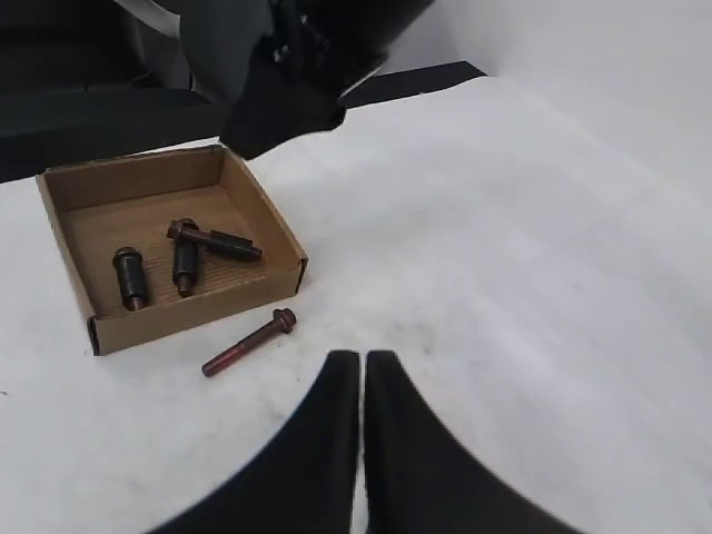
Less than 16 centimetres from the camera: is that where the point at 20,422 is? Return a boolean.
false

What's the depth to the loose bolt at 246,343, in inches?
15.0 inches

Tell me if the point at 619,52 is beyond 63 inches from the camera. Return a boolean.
false

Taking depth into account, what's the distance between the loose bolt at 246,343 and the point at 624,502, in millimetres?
271 millimetres

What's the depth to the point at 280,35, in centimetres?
25.6 centimetres

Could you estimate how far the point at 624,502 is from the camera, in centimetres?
36.3 centimetres

